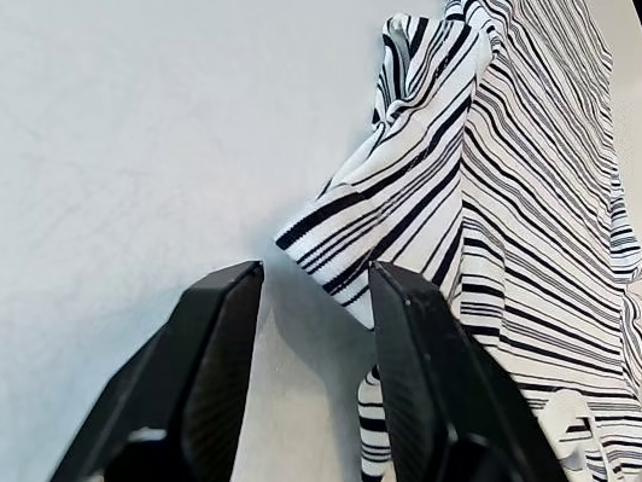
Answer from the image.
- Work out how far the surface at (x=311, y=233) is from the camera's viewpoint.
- 4.2 in.
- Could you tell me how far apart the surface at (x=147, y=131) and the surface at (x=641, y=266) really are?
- 18.3 in.
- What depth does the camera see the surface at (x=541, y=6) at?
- 11.0 in.
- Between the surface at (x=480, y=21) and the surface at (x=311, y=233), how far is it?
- 6.0 in.
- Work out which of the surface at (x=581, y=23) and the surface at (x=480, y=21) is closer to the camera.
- The surface at (x=480, y=21).
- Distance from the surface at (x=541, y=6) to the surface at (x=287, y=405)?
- 13.2 in.
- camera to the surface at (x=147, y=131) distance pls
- 3.6 in.
